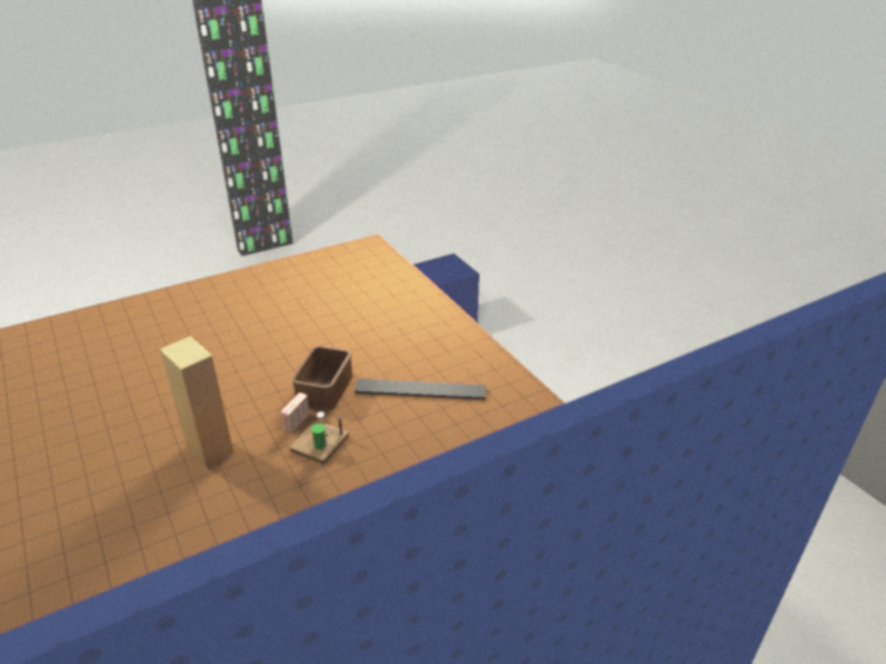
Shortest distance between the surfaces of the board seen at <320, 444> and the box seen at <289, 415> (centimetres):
2.1 centimetres
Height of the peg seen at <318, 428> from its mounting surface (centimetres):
3.4 centimetres
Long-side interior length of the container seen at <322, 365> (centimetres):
9.6 centimetres
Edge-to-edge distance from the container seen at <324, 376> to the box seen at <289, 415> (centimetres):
1.2 centimetres
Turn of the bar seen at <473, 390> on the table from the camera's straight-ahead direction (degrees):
86°
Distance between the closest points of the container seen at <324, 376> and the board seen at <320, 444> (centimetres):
3.4 centimetres
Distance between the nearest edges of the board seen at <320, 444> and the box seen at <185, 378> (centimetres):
8.3 centimetres
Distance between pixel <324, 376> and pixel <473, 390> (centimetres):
25.7 centimetres
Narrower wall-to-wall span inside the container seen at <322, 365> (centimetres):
6.2 centimetres
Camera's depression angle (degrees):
35°
